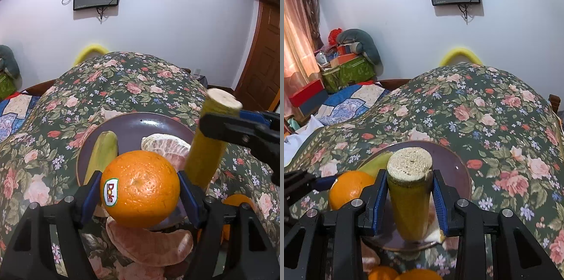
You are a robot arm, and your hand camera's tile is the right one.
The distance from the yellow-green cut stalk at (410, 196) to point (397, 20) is 157.5cm.
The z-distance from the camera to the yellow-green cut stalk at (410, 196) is 10.7cm.
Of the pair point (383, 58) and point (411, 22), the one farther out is point (383, 58).
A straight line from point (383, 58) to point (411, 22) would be 55.6cm long.
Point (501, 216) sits 6.6cm from the camera.
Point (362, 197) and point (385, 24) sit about 165.1cm from each other.
